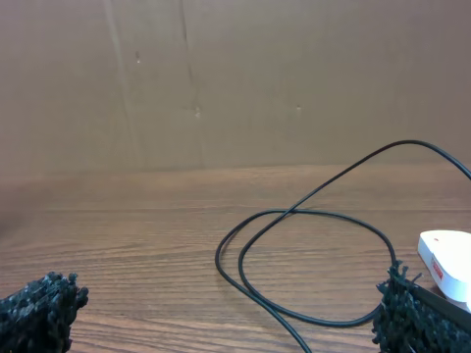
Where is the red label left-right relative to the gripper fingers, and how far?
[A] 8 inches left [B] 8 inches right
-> [B] 8 inches right
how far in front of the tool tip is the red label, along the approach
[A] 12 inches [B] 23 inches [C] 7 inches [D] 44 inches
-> [C] 7 inches
